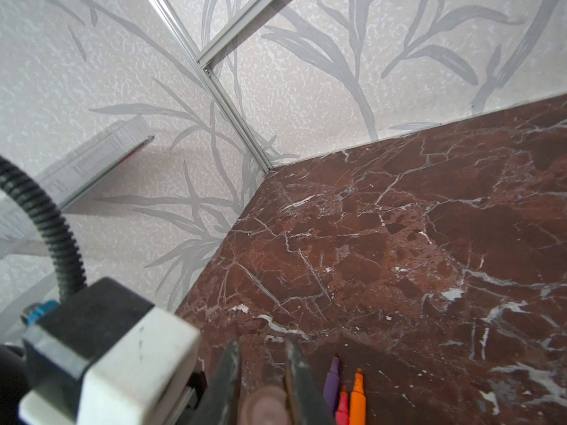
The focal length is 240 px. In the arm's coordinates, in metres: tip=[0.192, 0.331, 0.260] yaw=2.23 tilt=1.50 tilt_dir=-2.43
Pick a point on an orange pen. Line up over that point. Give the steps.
Orange pen: at (357, 391)
Spot straight below the gripper: below the picture
Gap right in the picture ≈ -0.029 m
Gap up in the picture ≈ 0.075 m
Picture right, in the arm's axes = (cos(yaw), sin(yaw)) = (cos(2.23), sin(2.23)) = (-0.612, 0.790)
Picture up, in the arm's axes = (-sin(yaw), cos(yaw)) = (-0.790, -0.612)
Move = gap right * picture right + gap up * picture up = -0.029 * (-0.612, 0.790) + 0.075 * (-0.790, -0.612) = (-0.042, -0.069) m
New position = tip + move = (0.192, 0.331) + (-0.042, -0.069) = (0.150, 0.262) m
Distance to move = sqrt((-0.042)^2 + (-0.069)^2) = 0.081 m
Lined up to begin with (within 0.02 m)? 0.081 >= 0.02, so no
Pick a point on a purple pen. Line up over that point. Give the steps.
Purple pen: at (330, 390)
Spot straight below the gripper: below the picture
Gap right in the picture ≈ -0.058 m
Gap up in the picture ≈ 0.085 m
Picture right, in the arm's axes = (cos(yaw), sin(yaw)) = (cos(2.23), sin(2.23)) = (-0.612, 0.790)
Picture up, in the arm's axes = (-sin(yaw), cos(yaw)) = (-0.790, -0.612)
Move = gap right * picture right + gap up * picture up = -0.058 * (-0.612, 0.790) + 0.085 * (-0.790, -0.612) = (-0.032, -0.098) m
New position = tip + move = (0.192, 0.331) + (-0.032, -0.098) = (0.160, 0.233) m
Distance to move = sqrt((-0.032)^2 + (-0.098)^2) = 0.103 m
Lined up to begin with (within 0.02 m)? 0.103 >= 0.02, so no
